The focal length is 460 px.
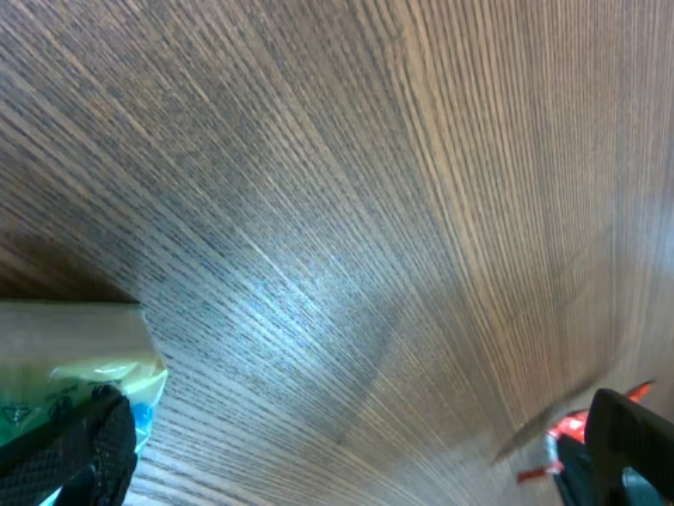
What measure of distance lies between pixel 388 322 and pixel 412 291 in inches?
0.59

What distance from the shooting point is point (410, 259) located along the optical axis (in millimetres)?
164

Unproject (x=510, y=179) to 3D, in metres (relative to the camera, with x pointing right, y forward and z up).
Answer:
(0.067, 0.174, 0.029)

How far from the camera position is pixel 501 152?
0.163m

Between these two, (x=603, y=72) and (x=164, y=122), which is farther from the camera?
(x=603, y=72)

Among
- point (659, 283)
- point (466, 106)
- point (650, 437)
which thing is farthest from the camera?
point (659, 283)

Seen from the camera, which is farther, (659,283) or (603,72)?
(659,283)

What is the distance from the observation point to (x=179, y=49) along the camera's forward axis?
0.094 metres

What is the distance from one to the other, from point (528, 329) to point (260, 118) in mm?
201

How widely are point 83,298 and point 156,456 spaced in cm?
6.3

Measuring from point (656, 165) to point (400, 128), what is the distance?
0.619ft

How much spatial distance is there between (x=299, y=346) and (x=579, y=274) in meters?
0.178

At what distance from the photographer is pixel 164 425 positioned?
13.9cm

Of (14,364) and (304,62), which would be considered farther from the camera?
(304,62)

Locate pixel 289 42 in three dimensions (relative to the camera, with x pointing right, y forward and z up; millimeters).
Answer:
(-11, 105, 48)

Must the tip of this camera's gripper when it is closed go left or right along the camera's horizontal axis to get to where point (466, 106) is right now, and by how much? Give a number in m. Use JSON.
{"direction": "right", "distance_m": 0.037}

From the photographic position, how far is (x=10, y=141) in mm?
87

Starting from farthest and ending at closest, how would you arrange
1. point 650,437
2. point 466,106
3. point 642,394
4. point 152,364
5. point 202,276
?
1. point 642,394
2. point 466,106
3. point 202,276
4. point 152,364
5. point 650,437

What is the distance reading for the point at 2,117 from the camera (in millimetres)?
84

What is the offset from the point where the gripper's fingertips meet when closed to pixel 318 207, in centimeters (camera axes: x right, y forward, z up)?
(-0.9, 3.6, 4.7)

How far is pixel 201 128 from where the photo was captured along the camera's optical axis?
104mm

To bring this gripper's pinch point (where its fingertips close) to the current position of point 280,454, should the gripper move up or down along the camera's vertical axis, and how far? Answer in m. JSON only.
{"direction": "down", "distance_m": 0.044}

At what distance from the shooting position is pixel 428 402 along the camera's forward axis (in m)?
0.224

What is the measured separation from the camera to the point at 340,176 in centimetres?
13.0

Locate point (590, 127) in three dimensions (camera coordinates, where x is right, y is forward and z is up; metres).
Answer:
(0.108, 0.187, 0.053)

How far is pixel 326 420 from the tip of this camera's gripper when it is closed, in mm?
95

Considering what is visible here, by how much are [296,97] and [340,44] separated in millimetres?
17
